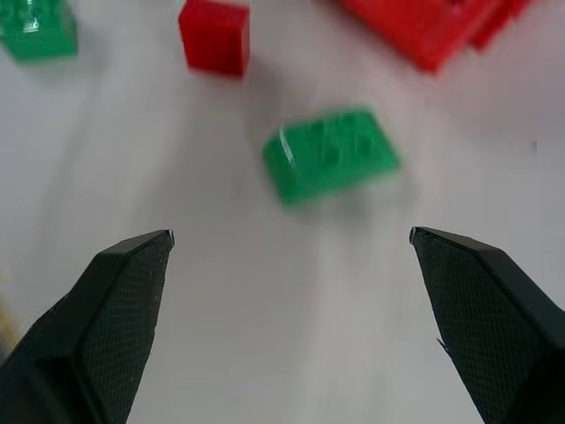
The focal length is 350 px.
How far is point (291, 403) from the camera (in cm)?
13.8
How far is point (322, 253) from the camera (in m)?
0.164
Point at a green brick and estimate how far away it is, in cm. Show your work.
Location: (327, 154)
Endpoints: (268, 171), (383, 134)
Size in the image = sqrt((383 - 268)^2 + (171 - 134)^2) = 121 px
Real size ≈ 6.0 cm
Depth = focal length * real size / size in the image = 350 * 6.0 / 121 = 17.4 cm
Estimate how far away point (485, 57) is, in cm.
21.9
